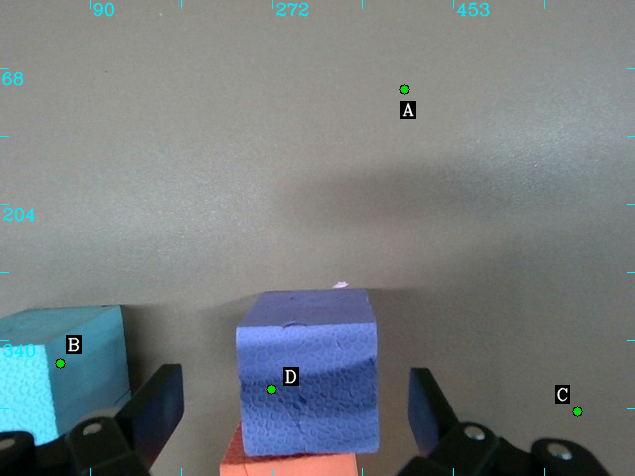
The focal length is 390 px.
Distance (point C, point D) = 184 millimetres
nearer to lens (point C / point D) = Point D
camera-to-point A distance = 207 millimetres
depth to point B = 170 millimetres
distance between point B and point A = 215 millimetres
